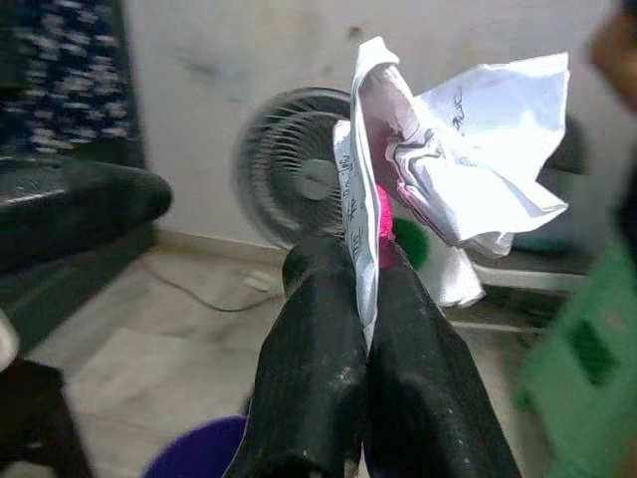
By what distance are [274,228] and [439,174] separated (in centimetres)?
56.6

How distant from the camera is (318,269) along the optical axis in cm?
7.0

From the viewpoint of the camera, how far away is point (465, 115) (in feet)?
0.379

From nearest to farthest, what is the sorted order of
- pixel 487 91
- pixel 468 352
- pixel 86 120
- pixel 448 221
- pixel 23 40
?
1. pixel 468 352
2. pixel 448 221
3. pixel 487 91
4. pixel 23 40
5. pixel 86 120

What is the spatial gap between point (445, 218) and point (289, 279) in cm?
4.0

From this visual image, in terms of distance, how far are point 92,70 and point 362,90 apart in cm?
124.7

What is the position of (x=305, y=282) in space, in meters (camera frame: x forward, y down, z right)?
(0.068, 0.008, -0.002)

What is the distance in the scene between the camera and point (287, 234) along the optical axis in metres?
0.659

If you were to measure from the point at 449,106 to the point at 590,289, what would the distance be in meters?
0.941

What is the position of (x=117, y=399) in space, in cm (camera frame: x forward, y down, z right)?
(98.7, 40.2, -48.5)

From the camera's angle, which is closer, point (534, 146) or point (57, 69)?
point (534, 146)

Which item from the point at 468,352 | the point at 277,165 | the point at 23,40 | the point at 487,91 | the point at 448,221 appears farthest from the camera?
the point at 23,40

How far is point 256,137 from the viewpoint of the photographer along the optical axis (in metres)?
0.616

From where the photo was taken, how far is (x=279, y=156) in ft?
2.050

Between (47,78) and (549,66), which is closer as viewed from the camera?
(549,66)

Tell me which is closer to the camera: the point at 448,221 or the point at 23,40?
the point at 448,221

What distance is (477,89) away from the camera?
0.114m

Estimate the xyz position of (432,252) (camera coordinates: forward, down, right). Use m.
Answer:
(0.112, 0.005, 0.032)

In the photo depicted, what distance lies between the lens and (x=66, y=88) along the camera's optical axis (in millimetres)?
1047

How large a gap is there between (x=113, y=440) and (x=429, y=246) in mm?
1030

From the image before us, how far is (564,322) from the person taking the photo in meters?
0.913

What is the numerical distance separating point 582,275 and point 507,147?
39.94 inches

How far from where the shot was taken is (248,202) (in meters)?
0.645
